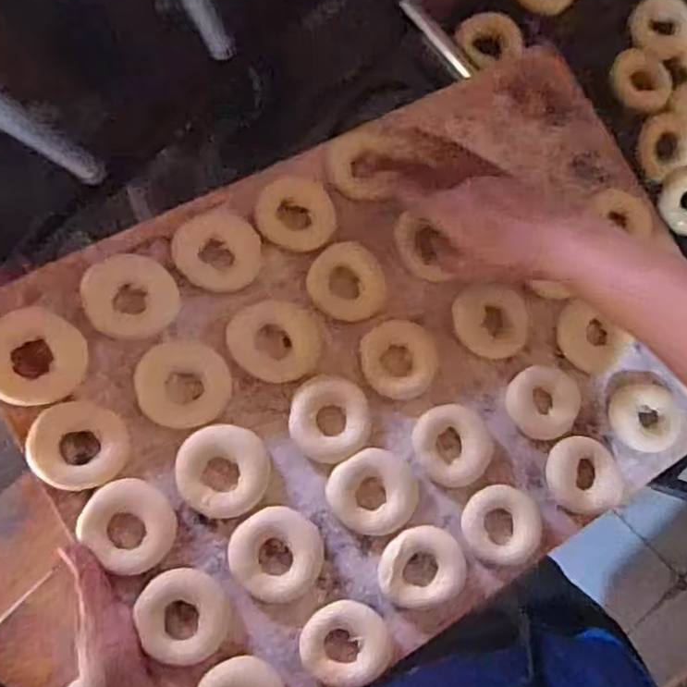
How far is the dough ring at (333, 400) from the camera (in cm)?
59.4
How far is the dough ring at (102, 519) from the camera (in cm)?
54.5
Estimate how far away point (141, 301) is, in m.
0.57
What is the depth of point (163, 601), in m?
0.54
